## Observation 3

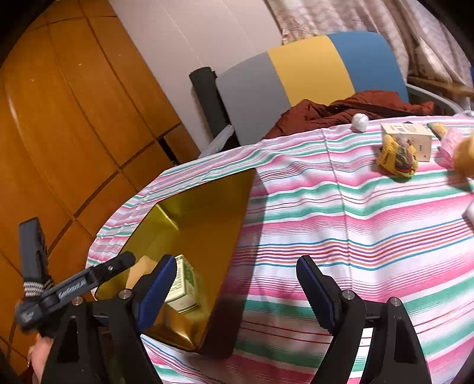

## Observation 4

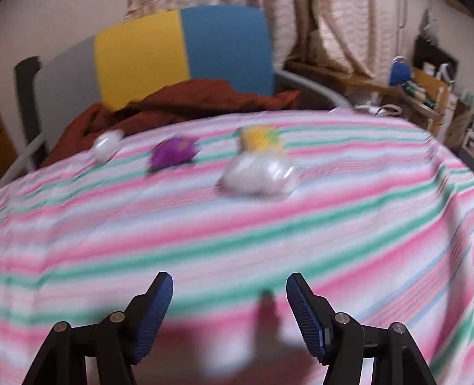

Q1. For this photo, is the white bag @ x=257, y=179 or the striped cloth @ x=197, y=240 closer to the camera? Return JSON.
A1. {"estimate": "striped cloth"}

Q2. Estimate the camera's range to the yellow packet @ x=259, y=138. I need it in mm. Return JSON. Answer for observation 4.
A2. {"estimate_mm": 264}

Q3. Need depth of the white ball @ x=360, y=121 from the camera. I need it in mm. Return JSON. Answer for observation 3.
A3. {"estimate_mm": 296}

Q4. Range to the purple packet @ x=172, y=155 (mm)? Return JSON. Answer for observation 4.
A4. {"estimate_mm": 242}

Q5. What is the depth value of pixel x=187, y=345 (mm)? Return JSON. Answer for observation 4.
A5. {"estimate_mm": 104}

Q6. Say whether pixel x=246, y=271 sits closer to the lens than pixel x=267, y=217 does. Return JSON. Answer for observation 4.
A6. {"estimate": true}

